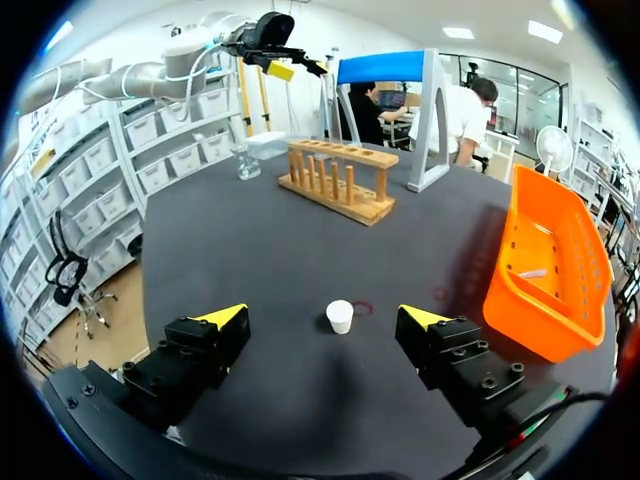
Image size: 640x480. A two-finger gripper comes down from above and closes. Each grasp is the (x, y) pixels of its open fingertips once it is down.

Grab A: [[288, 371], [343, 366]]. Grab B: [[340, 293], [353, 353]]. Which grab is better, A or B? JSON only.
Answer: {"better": "B", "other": "misses"}

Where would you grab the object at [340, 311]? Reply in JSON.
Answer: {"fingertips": [[316, 324], [365, 319]]}

